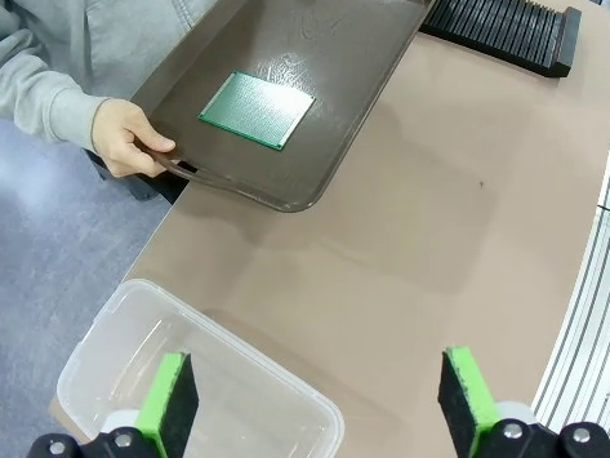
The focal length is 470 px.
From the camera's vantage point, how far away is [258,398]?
1.889 feet

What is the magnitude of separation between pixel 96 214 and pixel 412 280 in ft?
4.772

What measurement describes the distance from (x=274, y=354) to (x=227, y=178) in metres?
0.242

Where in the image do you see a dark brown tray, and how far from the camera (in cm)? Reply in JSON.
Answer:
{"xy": [332, 31], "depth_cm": 57.2}

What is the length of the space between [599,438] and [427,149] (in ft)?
2.119

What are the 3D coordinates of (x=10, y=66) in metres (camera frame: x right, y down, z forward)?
(-0.388, -0.210, 0.501)

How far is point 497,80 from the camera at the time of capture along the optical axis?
0.732 m

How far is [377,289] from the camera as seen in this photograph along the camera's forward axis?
2.024 ft

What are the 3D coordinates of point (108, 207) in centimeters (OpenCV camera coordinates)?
(-76.5, -8.3, 171.1)

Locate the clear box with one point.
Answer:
[124, 341]

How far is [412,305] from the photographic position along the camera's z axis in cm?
60.4

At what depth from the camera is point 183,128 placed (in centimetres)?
55.5

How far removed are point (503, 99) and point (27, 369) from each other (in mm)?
1755

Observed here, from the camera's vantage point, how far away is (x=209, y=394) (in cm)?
58.5

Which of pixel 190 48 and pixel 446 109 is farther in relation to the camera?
pixel 446 109

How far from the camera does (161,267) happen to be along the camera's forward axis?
2.183 ft

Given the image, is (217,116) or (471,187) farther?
(471,187)

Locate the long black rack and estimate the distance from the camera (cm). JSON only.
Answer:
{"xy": [491, 18], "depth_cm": 76.7}

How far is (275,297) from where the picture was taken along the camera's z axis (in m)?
0.628

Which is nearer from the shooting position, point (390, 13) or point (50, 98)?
point (50, 98)
